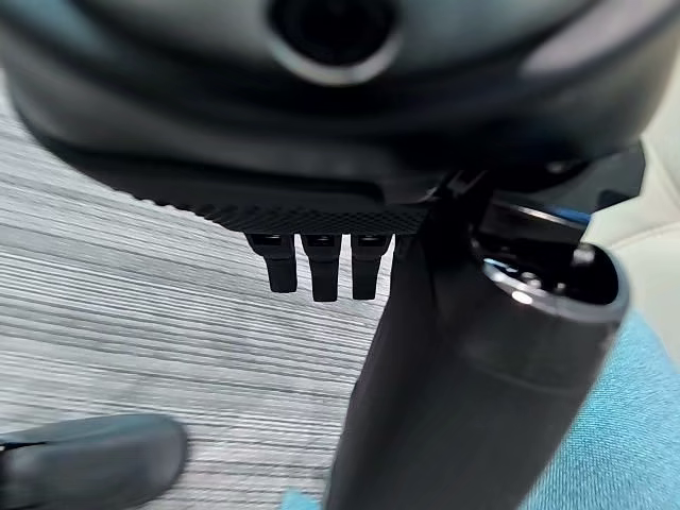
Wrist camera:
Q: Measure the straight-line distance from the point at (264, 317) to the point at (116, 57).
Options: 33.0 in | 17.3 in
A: 17.3 in
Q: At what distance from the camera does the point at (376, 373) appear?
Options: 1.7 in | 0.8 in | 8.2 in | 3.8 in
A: 3.8 in
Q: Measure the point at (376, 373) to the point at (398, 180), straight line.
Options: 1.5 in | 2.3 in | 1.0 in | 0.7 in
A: 2.3 in
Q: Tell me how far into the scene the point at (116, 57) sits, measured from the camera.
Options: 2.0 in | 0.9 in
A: 2.0 in
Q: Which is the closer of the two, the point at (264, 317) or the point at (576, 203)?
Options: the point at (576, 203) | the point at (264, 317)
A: the point at (576, 203)
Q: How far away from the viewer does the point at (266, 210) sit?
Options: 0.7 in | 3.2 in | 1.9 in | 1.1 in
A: 3.2 in
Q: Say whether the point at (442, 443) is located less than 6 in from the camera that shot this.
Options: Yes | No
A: Yes
